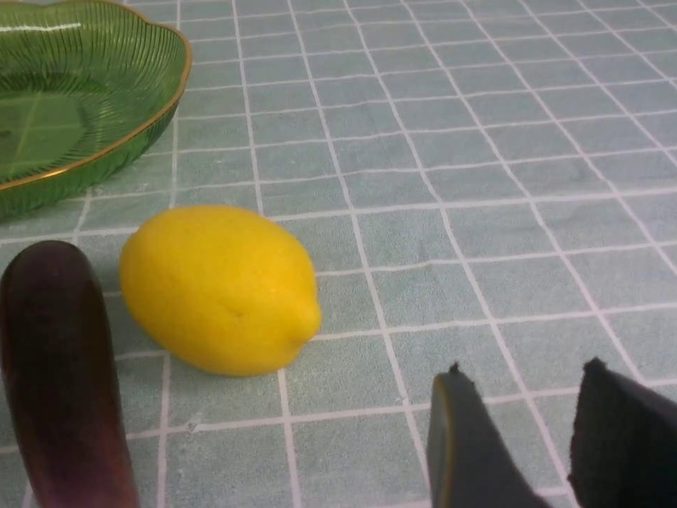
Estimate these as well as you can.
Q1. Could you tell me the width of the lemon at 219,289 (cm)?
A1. Around 8.0 centimeters.

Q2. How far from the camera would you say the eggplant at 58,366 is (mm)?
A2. Around 216 millimeters.

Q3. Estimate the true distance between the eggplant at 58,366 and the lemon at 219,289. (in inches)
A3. Around 2.4 inches.

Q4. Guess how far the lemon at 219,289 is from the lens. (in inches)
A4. Around 9.1 inches.

